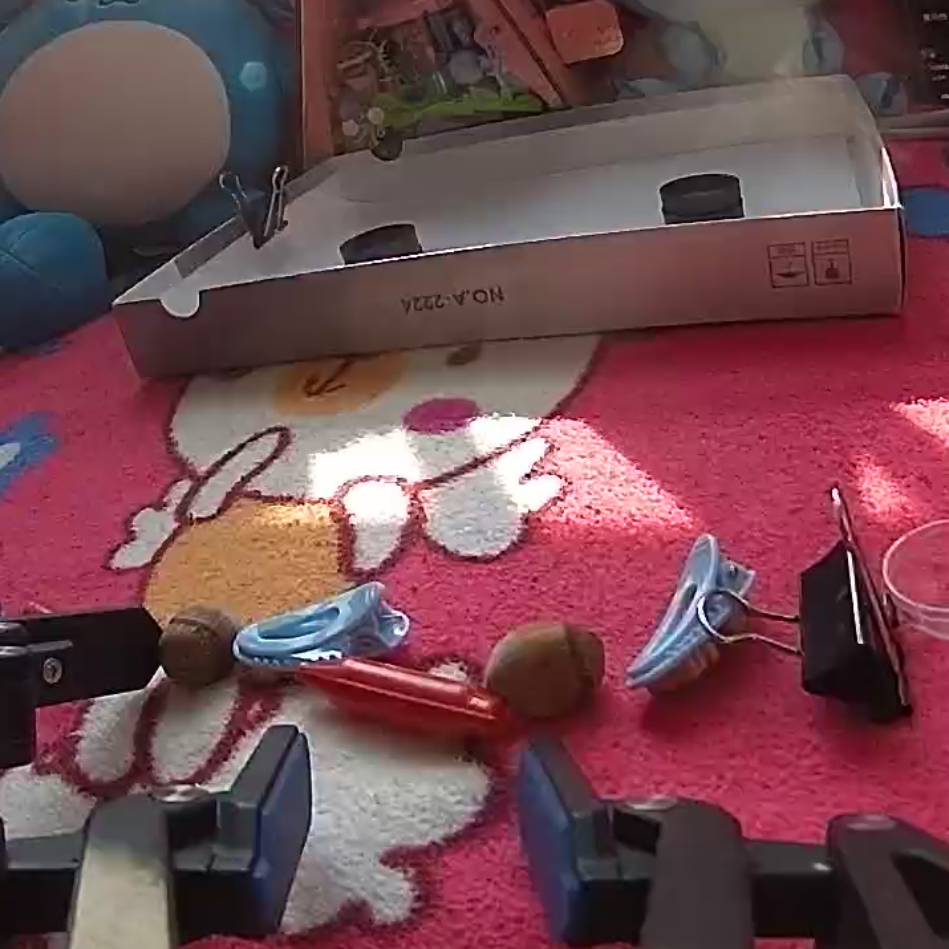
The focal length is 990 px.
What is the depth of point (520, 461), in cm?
27.1
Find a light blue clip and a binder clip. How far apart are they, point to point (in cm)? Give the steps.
Light blue clip: at (352, 623), depth: about 20.9 cm
Binder clip: at (846, 648), depth: about 15.8 cm
Offset across the image: about 8.7 cm
Depth offset = 20.9 - 15.8 = 5.1 cm
Straight-line distance = sqrt(offset across the image^2 + depth offset^2) = sqrt(8.7^2 + 5.1^2) = 10.1 cm
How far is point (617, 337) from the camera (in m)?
0.32
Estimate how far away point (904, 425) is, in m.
0.24
